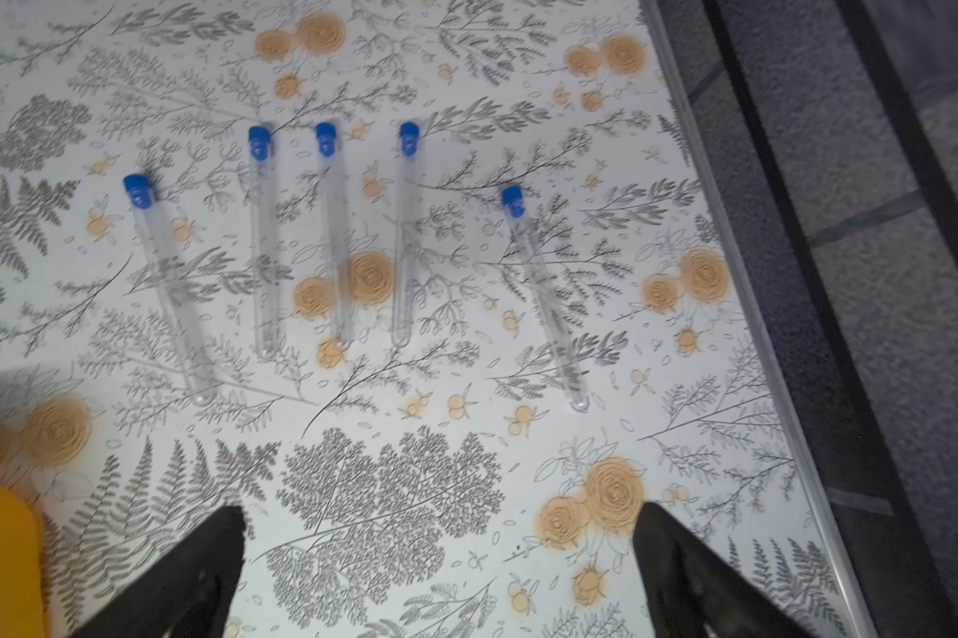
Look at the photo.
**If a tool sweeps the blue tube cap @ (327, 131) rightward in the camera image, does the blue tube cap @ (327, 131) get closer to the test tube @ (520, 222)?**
yes

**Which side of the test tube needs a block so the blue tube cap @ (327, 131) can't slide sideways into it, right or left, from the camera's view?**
left

